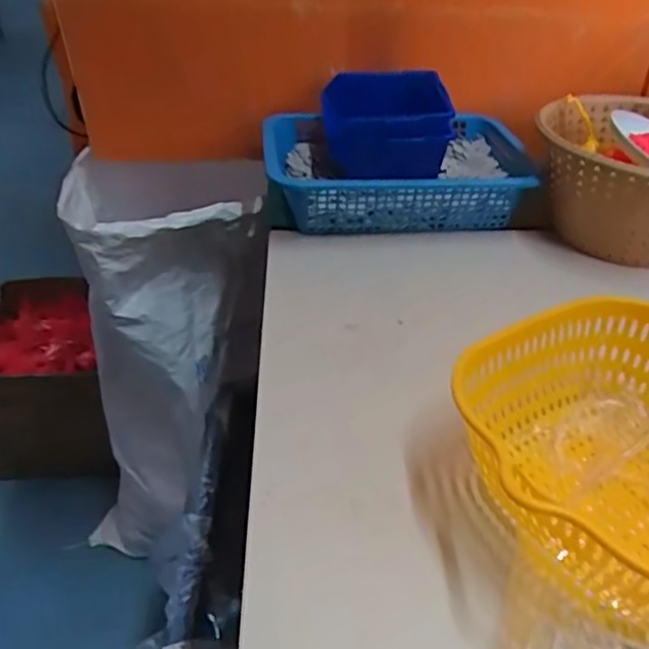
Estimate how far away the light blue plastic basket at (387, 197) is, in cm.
70.9
